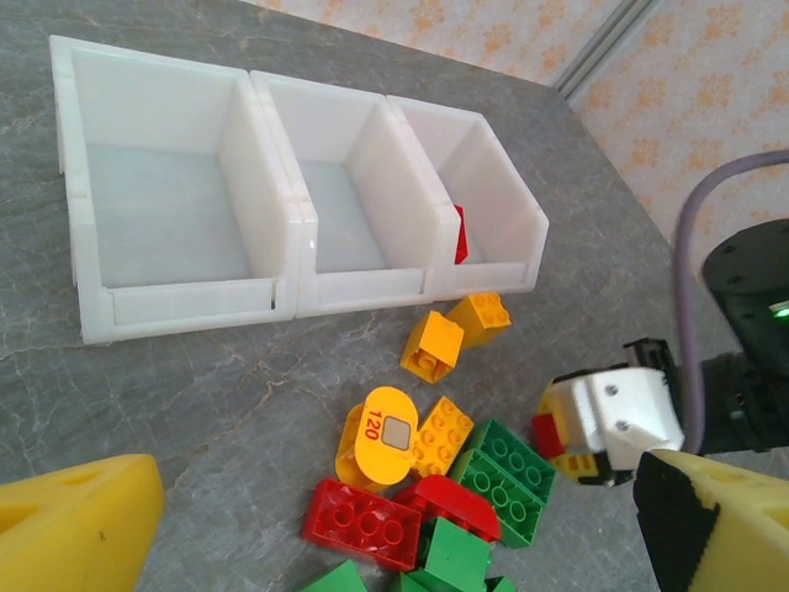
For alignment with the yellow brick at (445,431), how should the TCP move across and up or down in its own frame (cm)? right: 3.7 cm, then down: 16.6 cm
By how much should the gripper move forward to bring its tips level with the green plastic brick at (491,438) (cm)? 21.1 cm
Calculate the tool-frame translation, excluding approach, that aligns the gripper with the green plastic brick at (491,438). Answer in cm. right: 7.2 cm, then down: 18.0 cm
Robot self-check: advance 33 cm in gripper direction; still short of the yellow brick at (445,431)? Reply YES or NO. NO
